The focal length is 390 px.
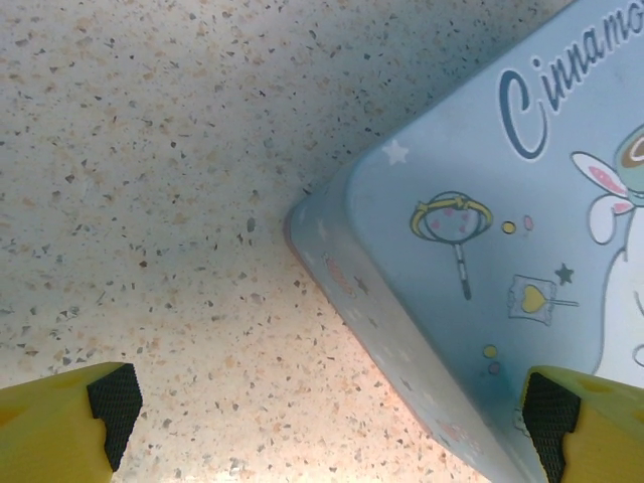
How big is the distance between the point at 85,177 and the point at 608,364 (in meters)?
0.173

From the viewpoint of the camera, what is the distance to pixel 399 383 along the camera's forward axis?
0.487ft

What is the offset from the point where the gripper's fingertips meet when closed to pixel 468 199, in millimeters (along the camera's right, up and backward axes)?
(34, 44, -1)

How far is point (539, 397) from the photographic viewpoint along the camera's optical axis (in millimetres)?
86

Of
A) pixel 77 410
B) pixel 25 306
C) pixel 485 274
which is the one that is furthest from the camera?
pixel 25 306

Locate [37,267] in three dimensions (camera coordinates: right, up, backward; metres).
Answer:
(-0.096, -0.009, -0.130)

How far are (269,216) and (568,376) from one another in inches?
4.34

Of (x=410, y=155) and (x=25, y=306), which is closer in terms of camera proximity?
(x=410, y=155)

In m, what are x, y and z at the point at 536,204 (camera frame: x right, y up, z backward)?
(0.055, 0.009, -0.100)

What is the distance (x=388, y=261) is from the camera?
0.088 meters

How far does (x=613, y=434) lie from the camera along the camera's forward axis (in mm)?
65

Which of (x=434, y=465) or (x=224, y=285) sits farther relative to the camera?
(x=434, y=465)

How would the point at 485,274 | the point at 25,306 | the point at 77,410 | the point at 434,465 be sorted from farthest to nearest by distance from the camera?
the point at 434,465 > the point at 25,306 > the point at 485,274 > the point at 77,410

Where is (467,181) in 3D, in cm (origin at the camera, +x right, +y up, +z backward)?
(3.5, 1.4, -9.4)

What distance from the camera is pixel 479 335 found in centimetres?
9.3

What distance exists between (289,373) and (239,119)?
0.335 feet

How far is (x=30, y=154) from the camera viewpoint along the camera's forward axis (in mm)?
132

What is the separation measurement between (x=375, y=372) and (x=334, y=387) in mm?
19

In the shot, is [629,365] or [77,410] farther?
[629,365]

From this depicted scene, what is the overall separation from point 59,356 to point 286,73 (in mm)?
134

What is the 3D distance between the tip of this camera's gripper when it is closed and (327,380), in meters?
0.068

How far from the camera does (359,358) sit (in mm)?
163

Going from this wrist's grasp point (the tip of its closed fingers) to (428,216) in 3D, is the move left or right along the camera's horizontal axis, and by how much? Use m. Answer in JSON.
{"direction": "right", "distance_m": 0.023}

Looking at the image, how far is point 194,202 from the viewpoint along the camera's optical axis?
0.147 meters

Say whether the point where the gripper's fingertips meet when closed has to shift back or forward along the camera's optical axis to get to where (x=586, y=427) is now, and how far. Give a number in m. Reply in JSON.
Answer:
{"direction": "back", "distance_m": 0.021}

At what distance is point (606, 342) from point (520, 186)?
4.9cm

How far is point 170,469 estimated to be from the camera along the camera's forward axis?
5.44 inches
